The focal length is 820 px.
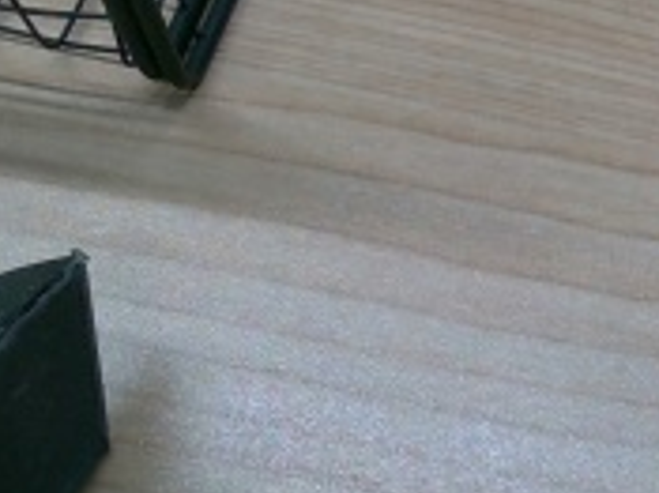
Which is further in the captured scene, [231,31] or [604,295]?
[231,31]

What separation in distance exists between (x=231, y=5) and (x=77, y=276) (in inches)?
2.35

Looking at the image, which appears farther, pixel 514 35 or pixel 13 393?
pixel 514 35

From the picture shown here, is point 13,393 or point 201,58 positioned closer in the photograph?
point 13,393

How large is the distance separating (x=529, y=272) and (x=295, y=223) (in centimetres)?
3.1

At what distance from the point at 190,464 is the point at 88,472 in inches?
0.43

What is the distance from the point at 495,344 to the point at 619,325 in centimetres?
1.6

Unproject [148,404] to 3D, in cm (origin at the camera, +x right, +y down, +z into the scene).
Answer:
(-2.1, 1.9, 10.1)

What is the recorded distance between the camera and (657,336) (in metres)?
0.098

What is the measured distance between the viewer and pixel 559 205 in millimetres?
107

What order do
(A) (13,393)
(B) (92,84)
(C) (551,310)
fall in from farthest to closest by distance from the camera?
(B) (92,84), (C) (551,310), (A) (13,393)

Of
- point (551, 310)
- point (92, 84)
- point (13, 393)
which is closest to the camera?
point (13, 393)

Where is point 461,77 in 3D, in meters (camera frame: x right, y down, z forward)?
(0.019, -0.025, 0.118)

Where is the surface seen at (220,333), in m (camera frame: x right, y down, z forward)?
(-0.013, 0.011, 0.104)

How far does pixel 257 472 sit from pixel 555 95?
65 millimetres

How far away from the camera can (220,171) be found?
0.115 m

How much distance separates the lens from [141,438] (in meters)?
0.100

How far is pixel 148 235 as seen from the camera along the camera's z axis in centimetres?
11.1

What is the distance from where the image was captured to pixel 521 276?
0.103 meters

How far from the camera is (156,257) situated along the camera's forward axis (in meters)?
0.110

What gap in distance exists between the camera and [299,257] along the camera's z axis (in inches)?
4.24

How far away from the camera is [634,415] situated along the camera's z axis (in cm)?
9.4

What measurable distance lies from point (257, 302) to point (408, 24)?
4.9cm
